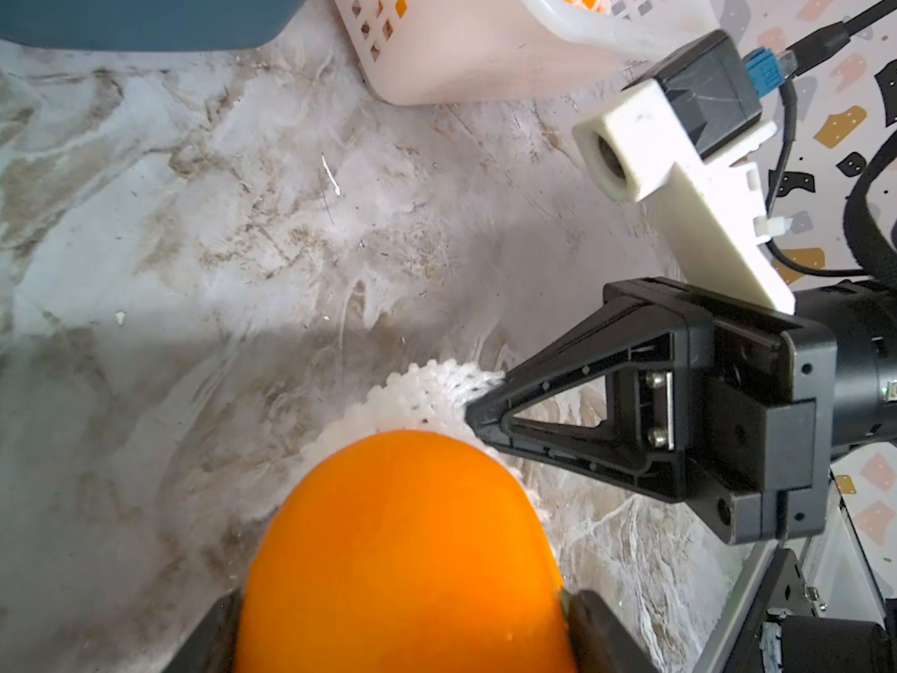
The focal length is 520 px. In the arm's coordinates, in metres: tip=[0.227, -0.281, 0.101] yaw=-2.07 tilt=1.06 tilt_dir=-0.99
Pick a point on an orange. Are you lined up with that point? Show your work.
Orange: pixel (406, 543)
Spot straight below the gripper: (401, 621)
Gap right in the picture ≈ -0.011 m
Gap up in the picture ≈ 0.012 m
Picture right, in the arm's axes = (cos(yaw), sin(yaw)) = (cos(-2.07), sin(-2.07)) = (-0.479, -0.878)
Picture up, in the arm's axes = (-sin(yaw), cos(yaw)) = (0.878, -0.479)
Move = gap right · picture right + gap up · picture up = -0.011 · (-0.479, -0.878) + 0.012 · (0.878, -0.479) = (0.016, 0.004) m
Target = tip + move = (0.227, -0.281) + (0.016, 0.004) = (0.243, -0.277) m
Distance to move = √(0.016² + 0.004²) = 0.016 m
Lined up (within 0.02 m)? 0.016 < 0.02, so yes
